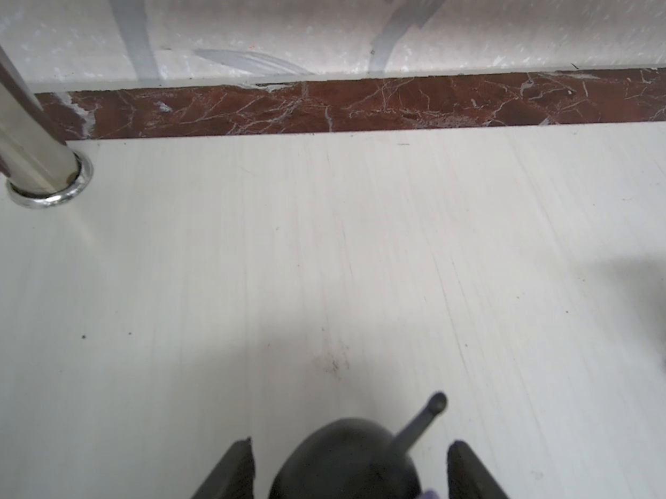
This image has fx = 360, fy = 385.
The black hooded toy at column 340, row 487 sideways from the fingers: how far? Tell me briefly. That's 0.1 inches to the left.
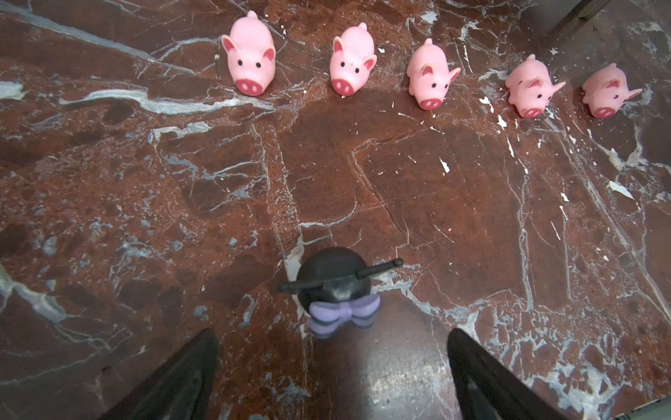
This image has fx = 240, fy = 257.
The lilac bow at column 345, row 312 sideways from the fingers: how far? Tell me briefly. That's 0.2 inches to the right.
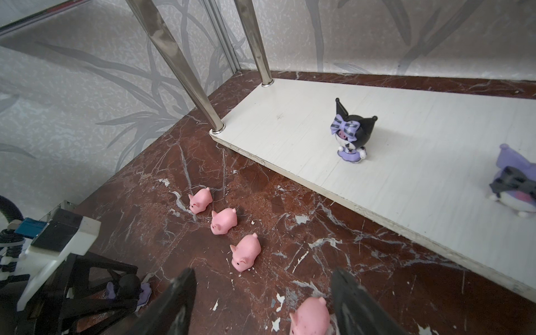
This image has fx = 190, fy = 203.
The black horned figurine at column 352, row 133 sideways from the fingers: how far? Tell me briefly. That's 3.8 inches to the right.
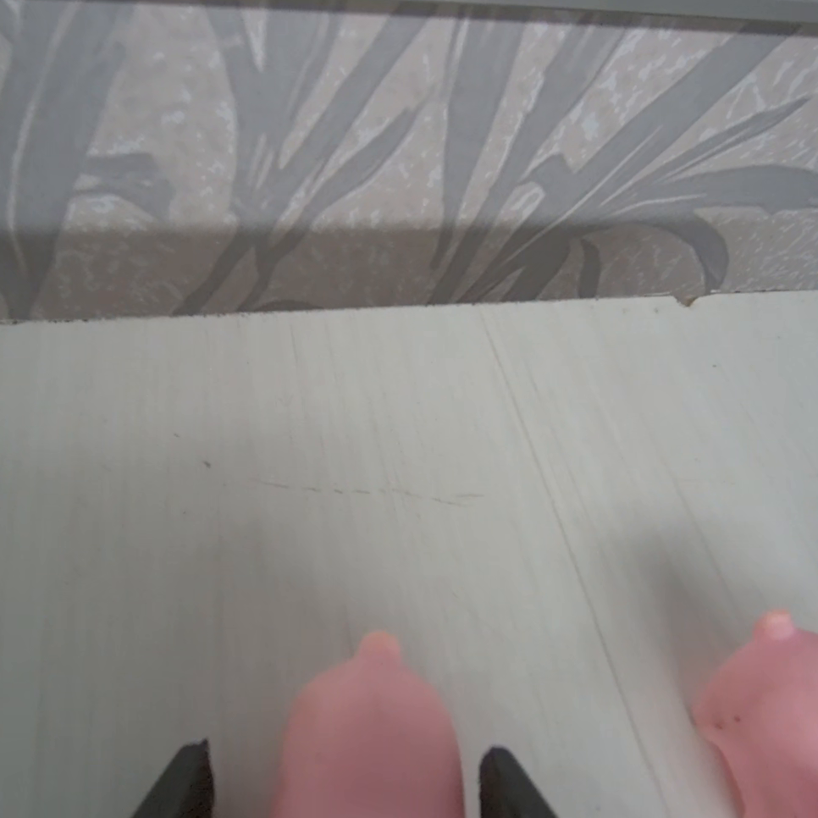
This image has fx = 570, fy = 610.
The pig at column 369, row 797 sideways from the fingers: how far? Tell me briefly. That's 0.1 inches to the right.
